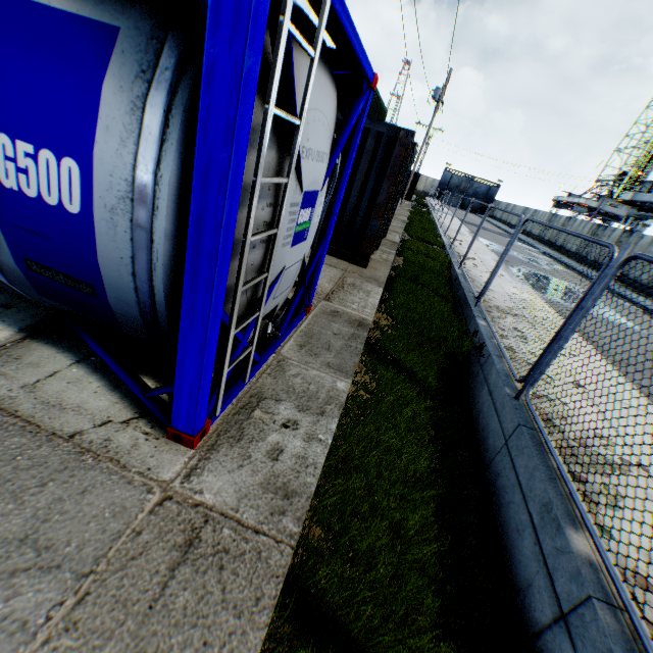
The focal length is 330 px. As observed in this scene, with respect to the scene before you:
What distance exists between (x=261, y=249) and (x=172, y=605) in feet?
7.11

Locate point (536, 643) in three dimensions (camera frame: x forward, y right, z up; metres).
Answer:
(2.62, 1.68, -2.54)

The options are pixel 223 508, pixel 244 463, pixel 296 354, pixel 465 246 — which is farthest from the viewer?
pixel 465 246

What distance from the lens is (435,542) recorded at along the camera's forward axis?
3107 millimetres

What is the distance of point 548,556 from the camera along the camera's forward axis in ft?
9.25

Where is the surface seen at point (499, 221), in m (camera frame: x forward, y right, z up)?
(57.94, 30.69, 18.56)

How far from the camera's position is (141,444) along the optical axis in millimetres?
2361

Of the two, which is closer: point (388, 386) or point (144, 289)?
point (144, 289)

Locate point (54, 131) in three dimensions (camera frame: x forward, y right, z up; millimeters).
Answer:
(1766, -1470, 1057)

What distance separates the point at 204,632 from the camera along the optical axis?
1604mm

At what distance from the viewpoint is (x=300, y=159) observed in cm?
236

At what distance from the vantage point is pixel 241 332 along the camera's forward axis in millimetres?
2729

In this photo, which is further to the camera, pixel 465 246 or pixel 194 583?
pixel 465 246

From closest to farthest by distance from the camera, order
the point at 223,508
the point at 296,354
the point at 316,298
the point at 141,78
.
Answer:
the point at 141,78 < the point at 223,508 < the point at 296,354 < the point at 316,298

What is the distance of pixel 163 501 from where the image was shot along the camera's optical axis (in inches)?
81.5

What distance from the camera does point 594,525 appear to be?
2.66 m

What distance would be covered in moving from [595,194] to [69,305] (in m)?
67.1

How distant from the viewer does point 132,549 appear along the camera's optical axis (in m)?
1.81

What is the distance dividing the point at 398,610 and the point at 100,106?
12.1 ft

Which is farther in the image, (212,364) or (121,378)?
(121,378)

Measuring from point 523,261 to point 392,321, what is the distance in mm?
18019

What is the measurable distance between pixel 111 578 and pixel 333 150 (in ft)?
12.0

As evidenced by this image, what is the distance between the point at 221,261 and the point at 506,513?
3940mm
